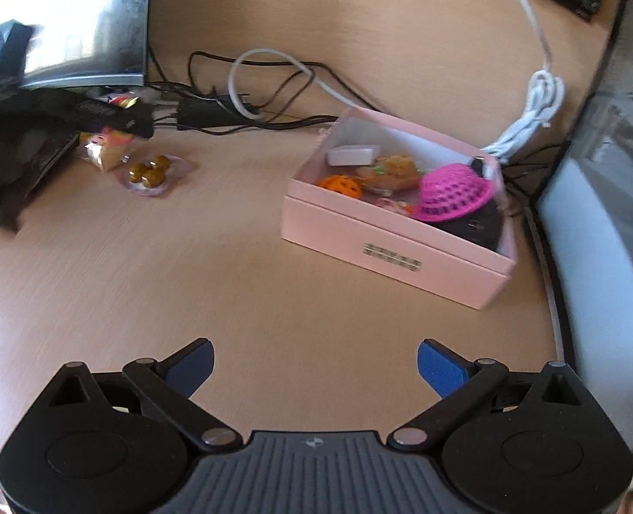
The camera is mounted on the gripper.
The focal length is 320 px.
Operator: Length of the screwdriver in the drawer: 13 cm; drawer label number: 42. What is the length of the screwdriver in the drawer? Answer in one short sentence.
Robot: The screwdriver in the drawer is 13 cm long.
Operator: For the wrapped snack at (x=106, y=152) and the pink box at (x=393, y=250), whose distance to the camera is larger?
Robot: the wrapped snack
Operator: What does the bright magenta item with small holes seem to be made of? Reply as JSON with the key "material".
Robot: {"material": "plastic"}
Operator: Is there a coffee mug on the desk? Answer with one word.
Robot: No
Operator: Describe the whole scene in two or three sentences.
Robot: A black gripper with blue pads on its two fingers is held over a light wood-look desk. An open pink box holding several small items sits toward the back, and a couple of small wrapped items lie to the left near a screen. Black and white cables run along the back of the desk.
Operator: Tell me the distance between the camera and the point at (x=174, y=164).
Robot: about 36.4 cm
